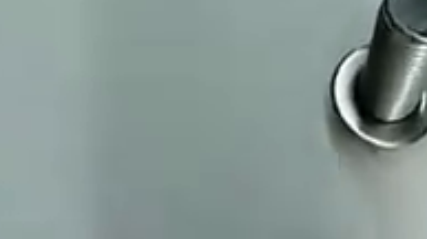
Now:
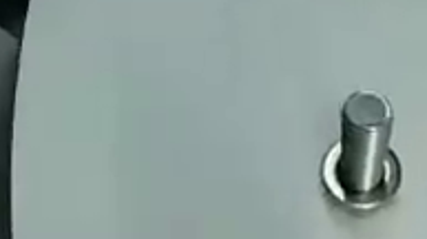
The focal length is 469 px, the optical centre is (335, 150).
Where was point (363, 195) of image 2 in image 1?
[387, 128]
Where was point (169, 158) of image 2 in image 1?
[136, 44]
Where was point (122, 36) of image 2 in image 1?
out of view
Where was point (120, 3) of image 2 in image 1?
out of view
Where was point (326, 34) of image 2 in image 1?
out of view
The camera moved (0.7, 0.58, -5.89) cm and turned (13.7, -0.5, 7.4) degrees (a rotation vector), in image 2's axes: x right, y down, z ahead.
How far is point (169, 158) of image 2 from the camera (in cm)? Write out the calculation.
In image 1: (136, 44)
Lens distortion: too large to triangulate
Depth by eye ≈ 23.7 cm
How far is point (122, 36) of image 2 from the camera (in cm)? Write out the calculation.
In image 1: out of view, so can't triangulate
Depth by eye ≈ 28.2 cm
